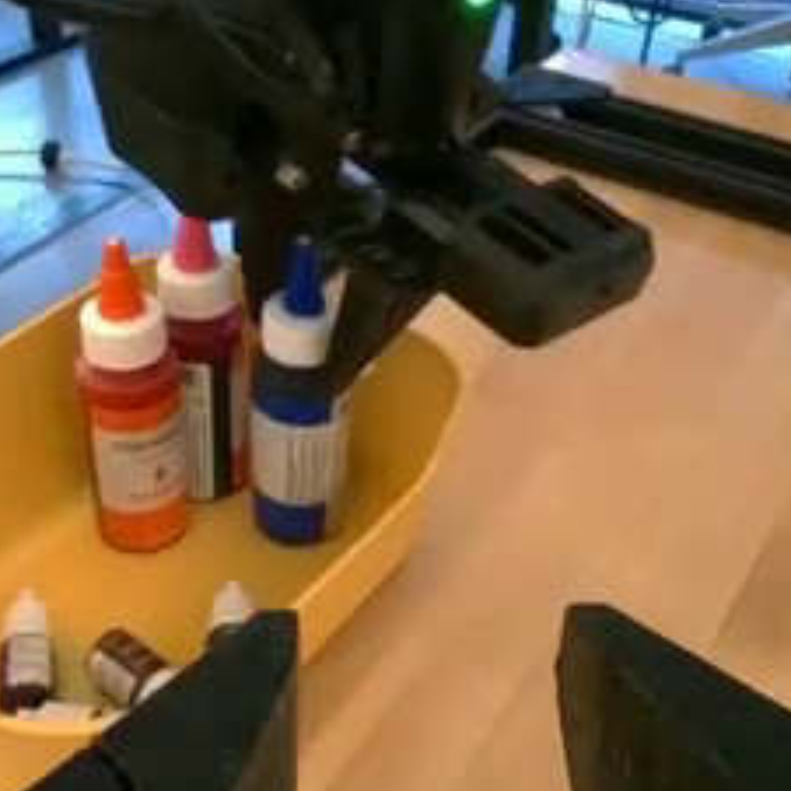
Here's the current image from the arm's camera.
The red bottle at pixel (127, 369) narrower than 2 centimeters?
No
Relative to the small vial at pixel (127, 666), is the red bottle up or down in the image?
Up
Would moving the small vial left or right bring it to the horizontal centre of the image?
Right
